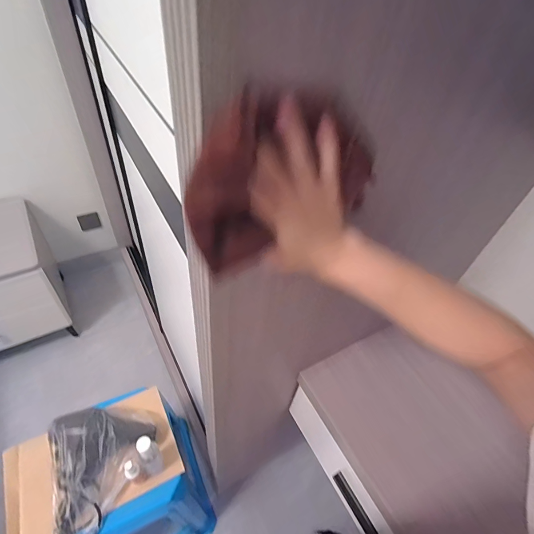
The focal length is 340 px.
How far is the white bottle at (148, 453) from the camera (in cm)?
73.6
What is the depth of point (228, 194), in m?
0.234
